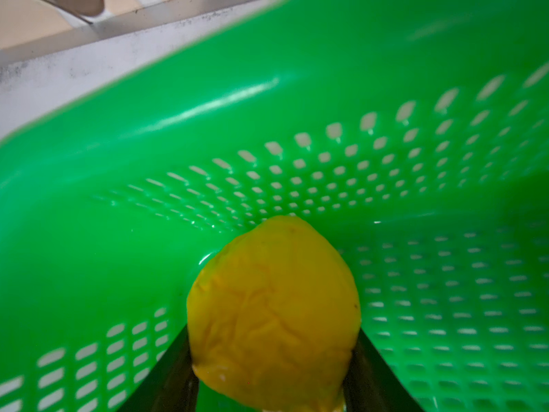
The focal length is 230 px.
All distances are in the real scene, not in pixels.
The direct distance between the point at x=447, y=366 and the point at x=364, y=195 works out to 3 in.
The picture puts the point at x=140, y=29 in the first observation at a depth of 8 in.
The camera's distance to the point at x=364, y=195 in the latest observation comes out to 4 in.
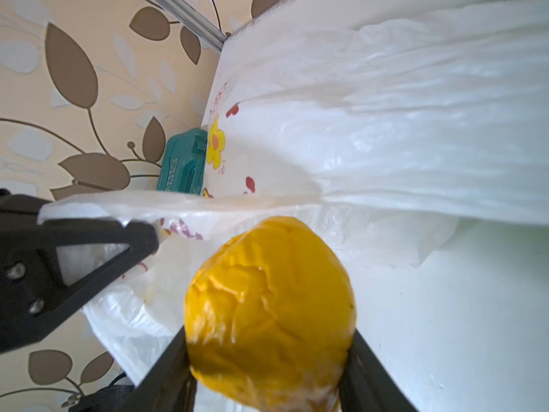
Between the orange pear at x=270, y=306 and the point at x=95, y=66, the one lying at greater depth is the point at x=95, y=66.
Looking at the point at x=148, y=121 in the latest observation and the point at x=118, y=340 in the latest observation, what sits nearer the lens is the point at x=118, y=340 in the latest observation.
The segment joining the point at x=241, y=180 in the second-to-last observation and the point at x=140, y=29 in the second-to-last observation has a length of 8 in.
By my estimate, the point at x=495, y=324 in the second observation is 7 in from the camera.
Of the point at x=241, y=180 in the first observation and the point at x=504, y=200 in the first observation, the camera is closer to the point at x=241, y=180 in the first observation.
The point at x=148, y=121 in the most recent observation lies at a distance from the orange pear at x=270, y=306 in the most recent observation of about 26 in.
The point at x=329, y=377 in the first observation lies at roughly 3 in from the camera.
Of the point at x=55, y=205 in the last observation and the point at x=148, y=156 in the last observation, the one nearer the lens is the point at x=55, y=205 in the last observation.
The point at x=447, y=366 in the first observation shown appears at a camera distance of 4 in.
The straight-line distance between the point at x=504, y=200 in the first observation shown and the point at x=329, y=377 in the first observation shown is 4 in.
